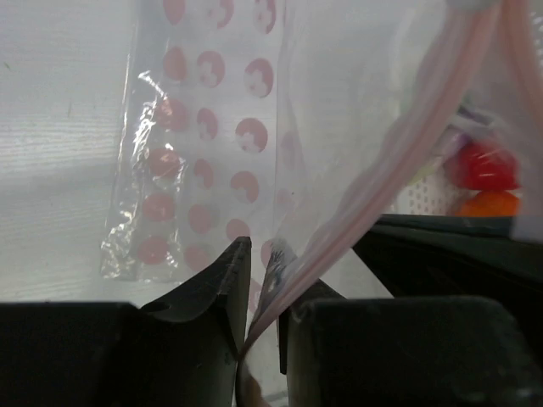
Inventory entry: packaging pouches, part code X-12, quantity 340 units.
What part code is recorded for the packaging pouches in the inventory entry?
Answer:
X-12
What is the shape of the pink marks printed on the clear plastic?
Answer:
The pink marks are round.
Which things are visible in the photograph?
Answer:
The photograph shows a clear plastic bag with pink dots, black gripper parts, a pale surface, and blurred red and orange objects.
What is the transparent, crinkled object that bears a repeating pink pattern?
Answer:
A clear plastic bag
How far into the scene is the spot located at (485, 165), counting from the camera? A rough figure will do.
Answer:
344 millimetres
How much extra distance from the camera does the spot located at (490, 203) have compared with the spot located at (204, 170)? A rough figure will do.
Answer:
48 millimetres
